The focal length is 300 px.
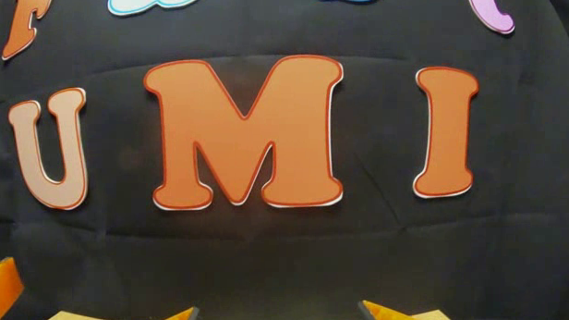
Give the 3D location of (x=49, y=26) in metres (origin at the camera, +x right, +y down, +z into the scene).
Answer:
(-0.540, -0.379, 0.460)

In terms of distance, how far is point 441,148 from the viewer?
0.537 meters

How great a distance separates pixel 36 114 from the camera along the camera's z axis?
48.3 cm

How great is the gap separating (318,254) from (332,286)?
102 millimetres

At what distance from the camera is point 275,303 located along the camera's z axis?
58.3 centimetres

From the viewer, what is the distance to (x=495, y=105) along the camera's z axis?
0.538 meters

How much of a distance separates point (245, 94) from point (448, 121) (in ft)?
1.320

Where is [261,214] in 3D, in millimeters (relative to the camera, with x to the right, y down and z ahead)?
(-42, 114, 542)

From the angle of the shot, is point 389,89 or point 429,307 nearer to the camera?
point 389,89

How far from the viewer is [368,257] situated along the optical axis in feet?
1.883

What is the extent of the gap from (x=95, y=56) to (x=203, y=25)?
0.792ft

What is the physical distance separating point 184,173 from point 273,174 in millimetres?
163

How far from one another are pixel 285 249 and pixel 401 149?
31.5 cm

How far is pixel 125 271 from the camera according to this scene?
0.549 metres

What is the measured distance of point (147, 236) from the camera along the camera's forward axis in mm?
537

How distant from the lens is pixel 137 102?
0.503m

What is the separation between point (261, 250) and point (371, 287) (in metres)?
0.276

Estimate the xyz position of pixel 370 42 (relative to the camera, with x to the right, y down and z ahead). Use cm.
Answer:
(16.7, -25.8, 51.1)

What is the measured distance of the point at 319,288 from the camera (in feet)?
1.914
